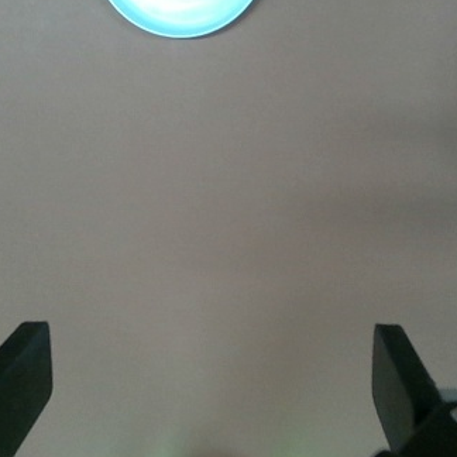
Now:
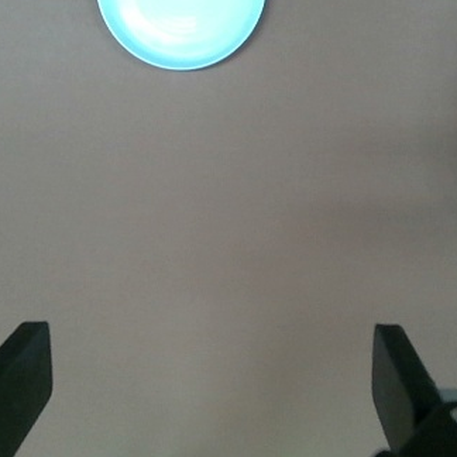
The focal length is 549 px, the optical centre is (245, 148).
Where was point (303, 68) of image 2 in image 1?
[309, 35]
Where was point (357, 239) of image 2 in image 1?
[365, 213]
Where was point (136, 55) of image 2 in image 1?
[133, 23]
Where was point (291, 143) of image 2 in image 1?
[296, 114]
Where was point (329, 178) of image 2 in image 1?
[336, 150]
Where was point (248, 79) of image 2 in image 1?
[251, 47]
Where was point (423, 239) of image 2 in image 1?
[434, 213]
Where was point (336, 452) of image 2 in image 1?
[342, 429]
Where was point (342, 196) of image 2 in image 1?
[349, 169]
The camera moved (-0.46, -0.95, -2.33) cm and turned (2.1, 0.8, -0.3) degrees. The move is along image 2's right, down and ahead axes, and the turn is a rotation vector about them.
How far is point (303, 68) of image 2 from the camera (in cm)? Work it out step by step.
In image 1: (309, 35)
Lens distortion: small
With the camera's turn undone = (309, 35) rotated by (-2.1, -0.8, 0.3) degrees = (301, 56)
Parallax in y = 56 - 68 = -12 px
Pixels from centre = 56 - 148 = -92 px
Depth = (focal length × move down - pixels from centre × move ahead) / parallax = (549 × (-0.95) - (-92) × (-2.33)) / (-12) = (-521.55 - 214.36) / (-12) = -735.91 / (-12) = 61.3 cm
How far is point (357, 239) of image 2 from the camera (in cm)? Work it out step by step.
In image 1: (365, 213)
Lens distortion: small
With the camera's turn undone = (365, 213) rotated by (-2.1, -0.8, 0.3) degrees = (357, 234)
Parallax in y = 234 - 239 = -5 px, too small to triangulate
Depth ≈ 63.9 cm
